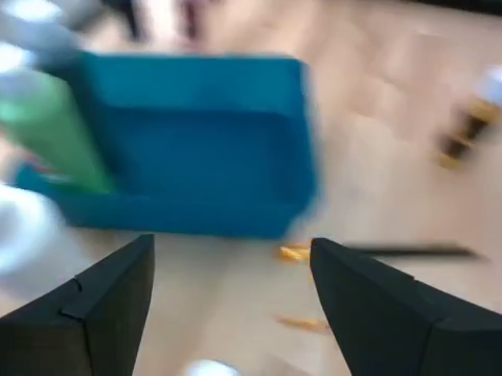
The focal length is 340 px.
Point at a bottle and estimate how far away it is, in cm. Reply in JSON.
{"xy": [24, 97], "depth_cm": 21.5}
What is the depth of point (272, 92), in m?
0.378
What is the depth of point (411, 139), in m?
0.366
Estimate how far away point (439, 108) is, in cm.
39.2
